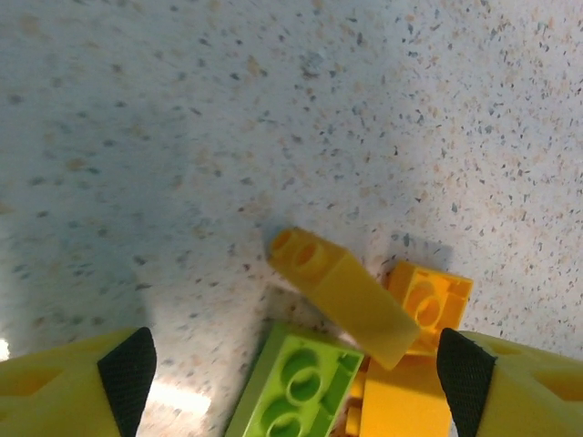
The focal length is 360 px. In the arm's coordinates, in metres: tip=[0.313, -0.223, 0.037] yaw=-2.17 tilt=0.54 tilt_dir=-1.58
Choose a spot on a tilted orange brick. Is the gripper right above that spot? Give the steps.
Tilted orange brick: pixel (342, 291)
Where the gripper would land: (261, 309)
Error right in the image ≈ 0.010 m
Error up in the image ≈ 0.017 m
Image right, in the arm's axes = (cos(yaw), sin(yaw)) = (cos(-2.17), sin(-2.17)) = (-0.564, -0.826)
Image up, in the arm's axes = (-sin(yaw), cos(yaw)) = (0.826, -0.564)
Move = error right * image right + error up * image up = 0.010 * (-0.564, -0.826) + 0.017 * (0.826, -0.564) = (0.008, -0.018) m
Target = tip + move = (0.313, -0.223) + (0.008, -0.018) = (0.321, -0.241) m
Distance to move = sqrt(0.008^2 + (-0.018)^2) = 0.01970 m
Lined up (within 0.02 m)? 0.01970 < 0.02, so yes
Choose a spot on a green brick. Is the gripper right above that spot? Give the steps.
Green brick: pixel (296, 387)
Where the gripper would land: (261, 309)
Error right in the image ≈ 0.008 m
Error up in the image ≈ -0.026 m
Image right, in the arm's axes = (cos(yaw), sin(yaw)) = (cos(-2.17), sin(-2.17)) = (-0.564, -0.826)
Image up, in the arm's axes = (-sin(yaw), cos(yaw)) = (0.826, -0.564)
Move = error right * image right + error up * image up = 0.008 * (-0.564, -0.826) + (-0.026) * (0.826, -0.564) = (-0.026, 0.008) m
Target = tip + move = (0.313, -0.223) + (-0.026, 0.008) = (0.287, -0.215) m
Distance to move = sqrt((-0.026)^2 + 0.008^2) = 0.027 m
Lined up (within 0.02 m)? 0.027 >= 0.02, so no
